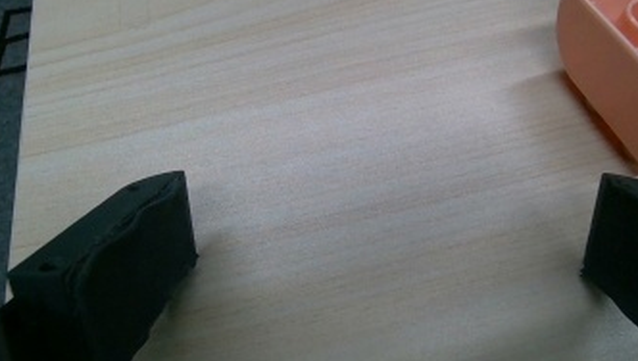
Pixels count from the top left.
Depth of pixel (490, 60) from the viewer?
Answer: about 12 cm
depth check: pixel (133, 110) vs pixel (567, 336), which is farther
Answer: pixel (133, 110)
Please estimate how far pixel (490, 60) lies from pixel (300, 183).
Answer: about 7 cm
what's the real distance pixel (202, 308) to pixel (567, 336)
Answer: about 8 cm
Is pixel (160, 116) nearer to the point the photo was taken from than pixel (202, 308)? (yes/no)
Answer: no
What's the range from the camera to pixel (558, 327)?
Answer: about 9 cm
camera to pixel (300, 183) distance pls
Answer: about 11 cm
